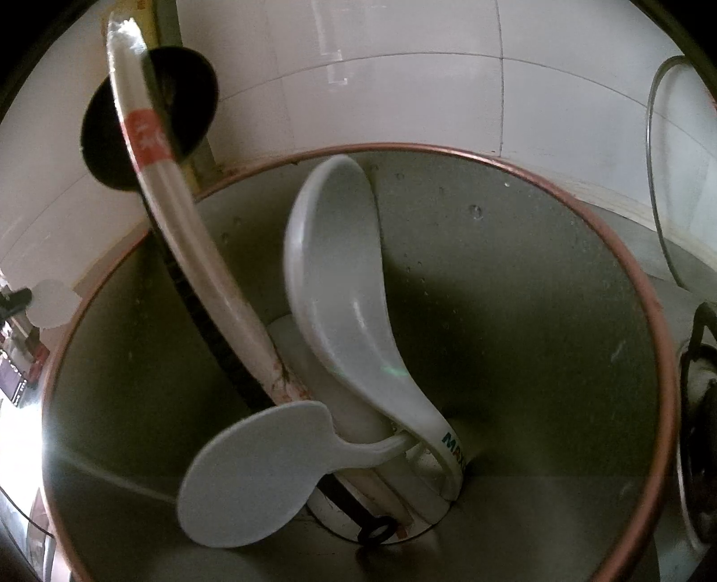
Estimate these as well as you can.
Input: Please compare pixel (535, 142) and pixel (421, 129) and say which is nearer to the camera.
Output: Pixel (535, 142), by the look of it.
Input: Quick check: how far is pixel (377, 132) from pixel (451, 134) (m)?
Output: I get 0.102 m.
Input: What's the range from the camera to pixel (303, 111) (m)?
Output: About 0.343 m.
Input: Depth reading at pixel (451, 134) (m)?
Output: Somewhere near 0.270 m.
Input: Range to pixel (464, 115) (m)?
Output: About 0.244 m.
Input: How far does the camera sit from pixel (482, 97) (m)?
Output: Somewhere near 0.216 m.
